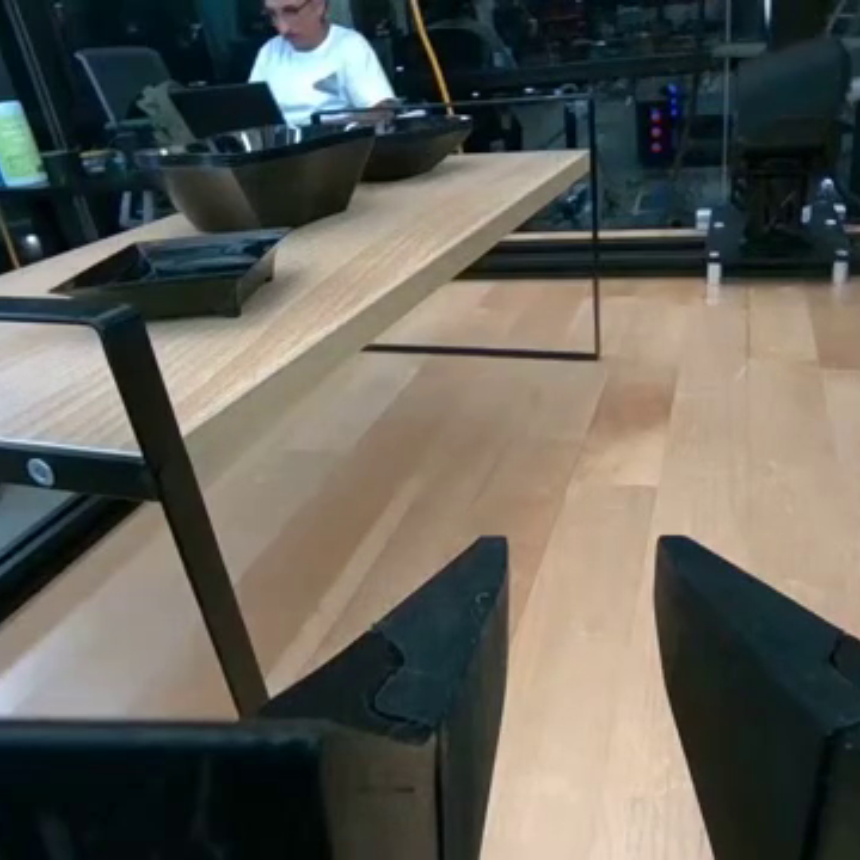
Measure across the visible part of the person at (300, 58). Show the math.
Real span: about 40.9 cm
Endpoints: (252, 70), (368, 43)
Span in pixels = sqrt((368 - 252)^2 + (70 - 43)^2) = 119 px
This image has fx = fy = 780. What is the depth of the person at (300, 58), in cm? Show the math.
Distance = focal length * real span / span in pixels = 780 * 40.9 / 119 = 268.1 cm
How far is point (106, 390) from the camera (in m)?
0.20
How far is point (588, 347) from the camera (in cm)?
59.6
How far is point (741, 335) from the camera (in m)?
0.59
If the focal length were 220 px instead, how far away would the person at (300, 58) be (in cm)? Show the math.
Distance = focal length * real span / span in pixels = 220 * 40.9 / 119 = 75.6 cm
